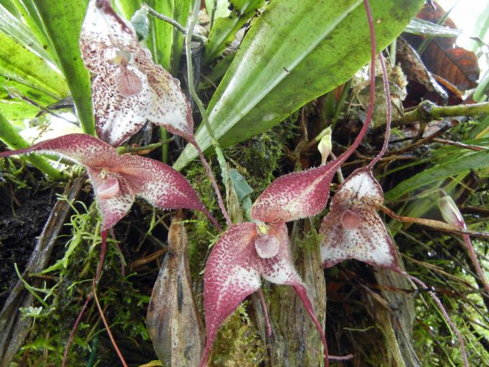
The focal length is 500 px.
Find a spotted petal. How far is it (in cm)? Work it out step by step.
Pixel: (229, 277)
Opposite edges: (202, 364), (246, 223)
Span in pixels = sqrt((246 - 202)^2 + (364 - 223)^2) = 148 px
Real span: about 7.0 cm
Distance = focal length * real span / span in pixels = 500 * 7.0 / 148 = 23.6 cm
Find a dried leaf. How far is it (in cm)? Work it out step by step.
Pixel: (176, 306)
Opposite edges: (173, 219), (177, 365)
Span in pixels = sqrt((177 - 173)^2 + (365 - 219)^2) = 146 px
Real span: about 7.8 cm
Distance = focal length * real span / span in pixels = 500 * 7.8 / 146 = 26.7 cm
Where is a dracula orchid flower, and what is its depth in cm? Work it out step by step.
Pixel: (357, 224)
Opposite edges: (354, 171), (360, 259)
Span in pixels = sqrt((360 - 354)^2 + (259 - 171)^2) = 88 px
Real span: about 5.0 cm
Distance = focal length * real span / span in pixels = 500 * 5.0 / 88 = 28.4 cm
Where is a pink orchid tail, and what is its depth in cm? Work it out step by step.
Pixel: (387, 113)
Opposite edges: (371, 168), (382, 56)
Span in pixels = sqrt((382 - 371)^2 + (168 - 56)^2) = 113 px
Real span: about 5.6 cm
Distance = focal length * real span / span in pixels = 500 * 5.6 / 113 = 24.8 cm
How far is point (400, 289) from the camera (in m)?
0.326
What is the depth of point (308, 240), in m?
0.298
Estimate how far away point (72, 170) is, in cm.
35.3
